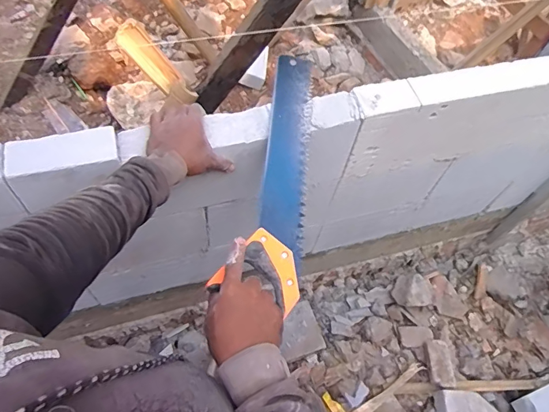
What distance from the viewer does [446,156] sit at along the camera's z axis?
101.0 cm

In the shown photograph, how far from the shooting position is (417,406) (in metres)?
1.456

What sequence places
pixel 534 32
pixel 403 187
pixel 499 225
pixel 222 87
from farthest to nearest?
pixel 499 225
pixel 534 32
pixel 403 187
pixel 222 87

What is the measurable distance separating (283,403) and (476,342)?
1397 millimetres

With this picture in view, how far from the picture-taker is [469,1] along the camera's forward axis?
7.809 ft

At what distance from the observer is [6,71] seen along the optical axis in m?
1.680

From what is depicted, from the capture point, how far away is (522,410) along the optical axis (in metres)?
1.384

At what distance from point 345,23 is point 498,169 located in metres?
1.285

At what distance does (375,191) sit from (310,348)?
682mm

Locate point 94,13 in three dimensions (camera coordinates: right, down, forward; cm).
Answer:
(-81.6, -87.1, 193.8)

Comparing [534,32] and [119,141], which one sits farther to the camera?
[534,32]

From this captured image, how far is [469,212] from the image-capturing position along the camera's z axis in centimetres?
140.0

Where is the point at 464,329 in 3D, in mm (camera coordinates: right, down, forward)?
(717, 467, 1616)

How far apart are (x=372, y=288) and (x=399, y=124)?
3.049 feet

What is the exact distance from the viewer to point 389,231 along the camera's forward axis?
1.318 metres

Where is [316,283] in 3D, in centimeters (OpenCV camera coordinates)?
(15.1, 28.1, 155.0)

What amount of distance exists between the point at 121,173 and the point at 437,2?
232.8 centimetres

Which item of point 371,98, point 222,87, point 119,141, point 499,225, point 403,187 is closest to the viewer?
point 119,141

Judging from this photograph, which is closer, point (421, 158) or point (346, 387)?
point (421, 158)

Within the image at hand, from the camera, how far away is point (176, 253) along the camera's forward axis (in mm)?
1010

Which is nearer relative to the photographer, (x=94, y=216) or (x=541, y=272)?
(x=94, y=216)

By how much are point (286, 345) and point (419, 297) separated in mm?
502

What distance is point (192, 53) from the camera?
75.32 inches
